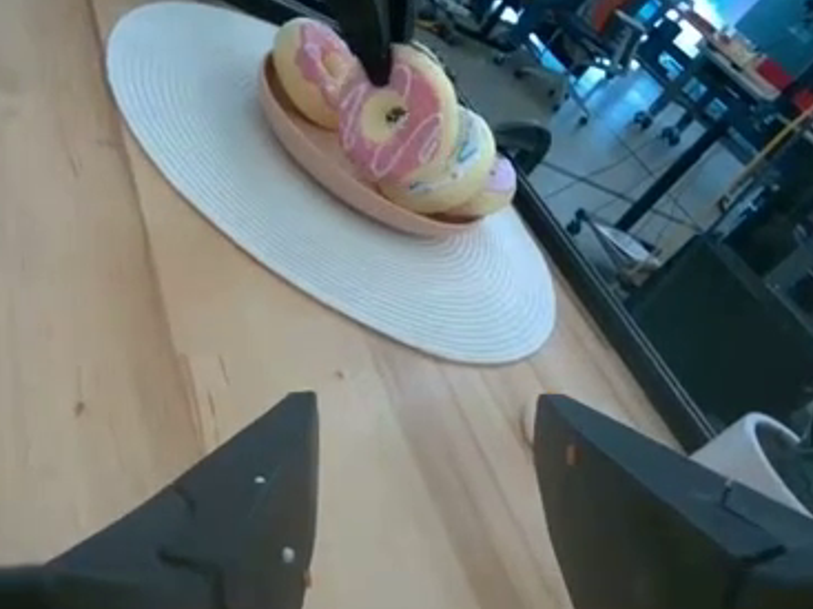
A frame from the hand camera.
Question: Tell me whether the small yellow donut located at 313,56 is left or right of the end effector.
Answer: left

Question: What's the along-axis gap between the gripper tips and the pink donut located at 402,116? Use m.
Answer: 0.381

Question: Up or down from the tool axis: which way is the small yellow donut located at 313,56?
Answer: up

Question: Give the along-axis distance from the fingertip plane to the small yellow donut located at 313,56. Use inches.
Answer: 16.7

